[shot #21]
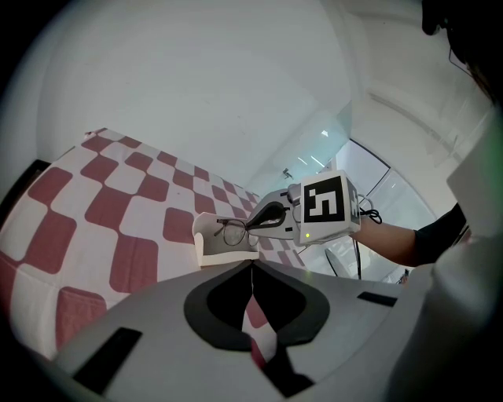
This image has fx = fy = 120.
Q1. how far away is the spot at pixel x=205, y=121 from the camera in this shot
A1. 0.78 metres.

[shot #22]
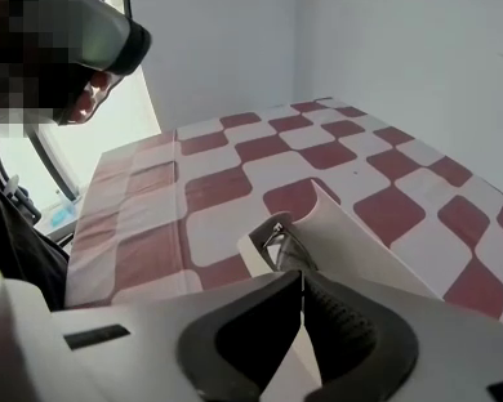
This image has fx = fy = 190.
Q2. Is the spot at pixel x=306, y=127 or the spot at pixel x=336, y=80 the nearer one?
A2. The spot at pixel x=306, y=127.

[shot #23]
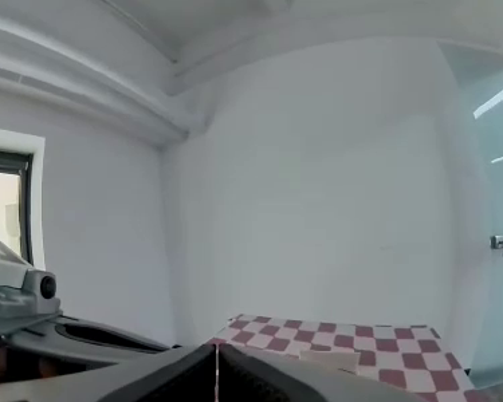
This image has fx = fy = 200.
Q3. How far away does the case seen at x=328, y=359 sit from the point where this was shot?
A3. 0.42 metres.

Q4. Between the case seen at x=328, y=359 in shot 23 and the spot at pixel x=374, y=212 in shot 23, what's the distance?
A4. 1.05 metres.

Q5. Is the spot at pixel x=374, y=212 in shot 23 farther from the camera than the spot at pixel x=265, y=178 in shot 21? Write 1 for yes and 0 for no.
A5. 0

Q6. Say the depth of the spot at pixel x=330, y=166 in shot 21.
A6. 2.91 metres.

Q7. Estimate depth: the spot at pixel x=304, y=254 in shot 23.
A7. 1.33 metres.

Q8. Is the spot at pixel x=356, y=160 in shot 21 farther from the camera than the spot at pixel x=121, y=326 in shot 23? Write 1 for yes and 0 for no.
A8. 1

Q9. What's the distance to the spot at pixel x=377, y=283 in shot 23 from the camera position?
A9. 1.16 metres.

